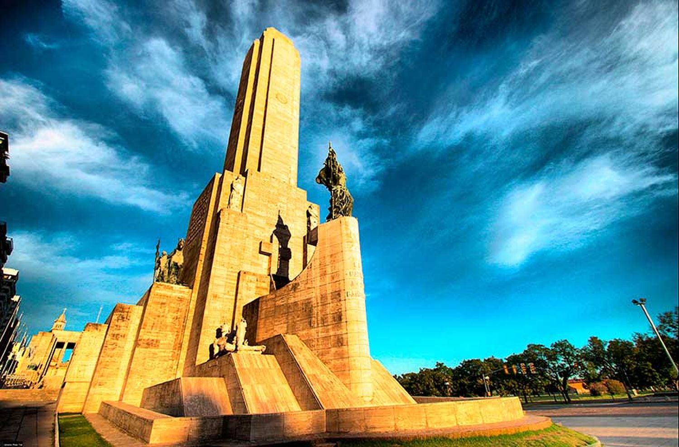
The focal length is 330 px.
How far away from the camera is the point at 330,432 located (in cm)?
935

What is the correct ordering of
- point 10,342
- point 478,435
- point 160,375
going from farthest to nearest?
point 10,342 > point 160,375 > point 478,435

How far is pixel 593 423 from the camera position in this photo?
15453 mm

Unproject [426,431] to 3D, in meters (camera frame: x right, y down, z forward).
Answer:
(2.11, 5.07, 8.10)

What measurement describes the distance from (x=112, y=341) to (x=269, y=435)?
16.6 meters

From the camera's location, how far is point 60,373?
119 ft

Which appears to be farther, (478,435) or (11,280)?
(11,280)

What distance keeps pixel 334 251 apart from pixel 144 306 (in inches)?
569

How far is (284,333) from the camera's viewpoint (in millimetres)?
14961

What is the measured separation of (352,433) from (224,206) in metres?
19.4

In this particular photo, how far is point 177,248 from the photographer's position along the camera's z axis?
27.2 meters

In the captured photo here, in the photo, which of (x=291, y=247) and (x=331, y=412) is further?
(x=291, y=247)

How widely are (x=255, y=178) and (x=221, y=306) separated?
10.9m

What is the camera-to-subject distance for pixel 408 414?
8617 millimetres

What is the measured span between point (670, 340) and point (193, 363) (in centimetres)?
3799

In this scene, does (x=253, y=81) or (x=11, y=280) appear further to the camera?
(x=11, y=280)

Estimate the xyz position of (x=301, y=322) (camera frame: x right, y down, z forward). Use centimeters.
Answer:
(-164, 429, 1443)

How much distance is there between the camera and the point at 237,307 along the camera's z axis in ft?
65.2

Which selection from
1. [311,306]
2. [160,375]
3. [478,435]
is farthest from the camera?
[160,375]

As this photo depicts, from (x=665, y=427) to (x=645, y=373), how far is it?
130 feet

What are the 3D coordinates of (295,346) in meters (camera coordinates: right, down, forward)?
(-1.74, 4.91, 13.30)

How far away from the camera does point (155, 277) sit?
24.5 meters

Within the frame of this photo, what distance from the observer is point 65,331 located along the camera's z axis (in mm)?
43469
